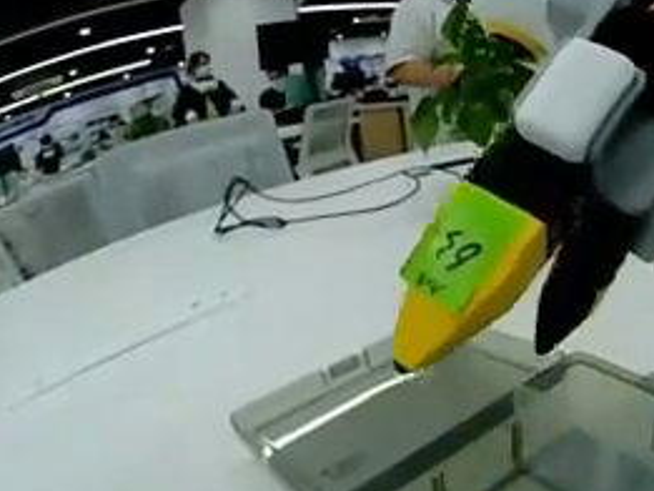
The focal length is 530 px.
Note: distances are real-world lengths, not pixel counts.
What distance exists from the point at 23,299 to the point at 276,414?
754mm

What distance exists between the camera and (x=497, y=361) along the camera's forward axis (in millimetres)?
297

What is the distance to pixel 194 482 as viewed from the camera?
28.5 cm

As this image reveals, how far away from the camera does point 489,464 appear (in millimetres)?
228

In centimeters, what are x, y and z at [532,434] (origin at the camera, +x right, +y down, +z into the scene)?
(10.3, 9.4, 24.0)

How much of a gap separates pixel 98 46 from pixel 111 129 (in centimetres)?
99.4

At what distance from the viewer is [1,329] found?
27.97 inches

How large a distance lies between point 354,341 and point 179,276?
0.360m

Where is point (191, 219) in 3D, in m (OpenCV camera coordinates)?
(-0.283, -0.064, 1.088)

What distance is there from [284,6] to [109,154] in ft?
15.489

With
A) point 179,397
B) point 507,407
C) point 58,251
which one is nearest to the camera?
point 507,407

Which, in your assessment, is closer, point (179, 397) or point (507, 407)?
point (507, 407)

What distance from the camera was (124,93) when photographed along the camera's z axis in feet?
17.970

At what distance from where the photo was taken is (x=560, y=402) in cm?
24.8

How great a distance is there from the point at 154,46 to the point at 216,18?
0.802 metres

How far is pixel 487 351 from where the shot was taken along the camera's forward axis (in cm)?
30.6

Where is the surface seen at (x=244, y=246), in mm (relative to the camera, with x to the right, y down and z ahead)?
(-120, -1, 766)

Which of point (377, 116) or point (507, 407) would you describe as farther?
point (377, 116)

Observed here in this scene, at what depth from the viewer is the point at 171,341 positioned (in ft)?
1.623

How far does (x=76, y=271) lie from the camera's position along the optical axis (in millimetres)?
902

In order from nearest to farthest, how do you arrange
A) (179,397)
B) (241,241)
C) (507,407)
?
(507,407) → (179,397) → (241,241)

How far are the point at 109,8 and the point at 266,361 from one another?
18.621 ft

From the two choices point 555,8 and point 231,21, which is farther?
point 231,21
